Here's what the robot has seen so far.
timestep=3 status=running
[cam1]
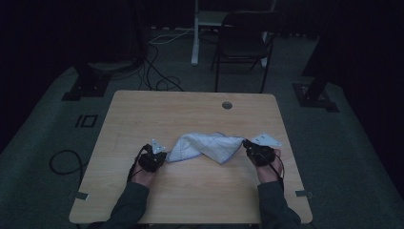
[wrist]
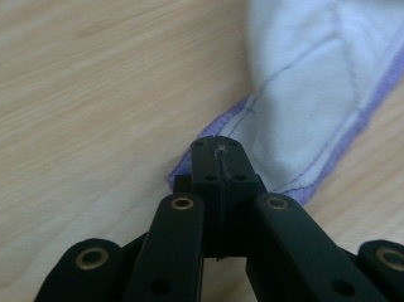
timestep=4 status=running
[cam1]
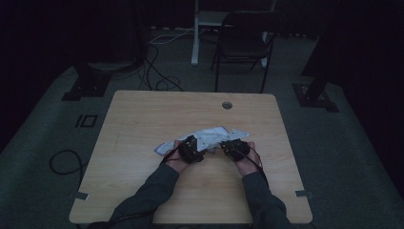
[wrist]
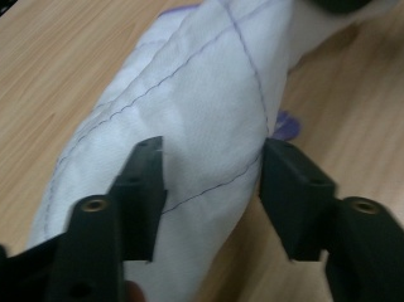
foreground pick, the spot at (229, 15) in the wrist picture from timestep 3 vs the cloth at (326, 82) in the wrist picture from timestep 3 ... the cloth at (326, 82) in the wrist picture from timestep 3
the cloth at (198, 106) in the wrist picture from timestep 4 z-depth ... 8.6 cm
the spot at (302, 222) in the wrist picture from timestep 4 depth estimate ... 6.9 cm
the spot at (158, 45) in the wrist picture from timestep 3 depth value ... 14.8 cm
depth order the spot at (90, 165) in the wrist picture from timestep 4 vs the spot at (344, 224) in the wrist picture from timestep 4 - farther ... the spot at (90, 165) in the wrist picture from timestep 4
